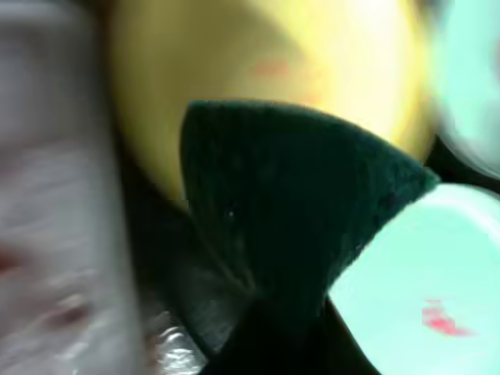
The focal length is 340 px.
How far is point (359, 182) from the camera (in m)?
0.076
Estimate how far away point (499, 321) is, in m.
0.264
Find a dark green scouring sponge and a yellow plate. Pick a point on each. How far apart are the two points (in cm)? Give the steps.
Dark green scouring sponge: at (299, 183), depth ≈ 7.4 cm
Yellow plate: at (324, 55), depth ≈ 21.5 cm
Gap across the image ≈ 8.6 cm
Depth gap = 21.5 − 7.4 = 14.1 cm
Distance = √(gap across the image² + depth gap²) = √(8.6² + 14.1²) = 16.5 cm
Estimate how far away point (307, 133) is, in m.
0.075
